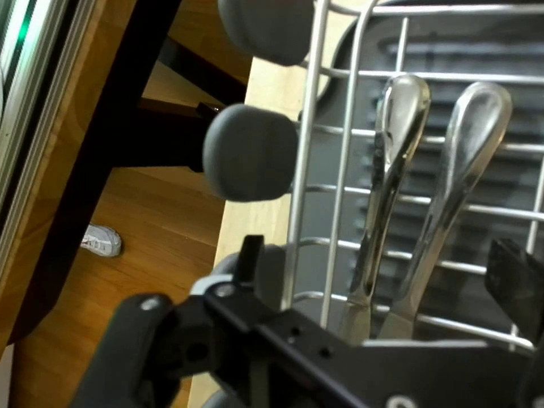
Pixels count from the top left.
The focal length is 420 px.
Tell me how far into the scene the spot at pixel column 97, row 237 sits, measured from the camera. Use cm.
around 159.1 cm
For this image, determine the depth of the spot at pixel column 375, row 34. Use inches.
around 9.3 in
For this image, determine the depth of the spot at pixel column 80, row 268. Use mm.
around 1761 mm
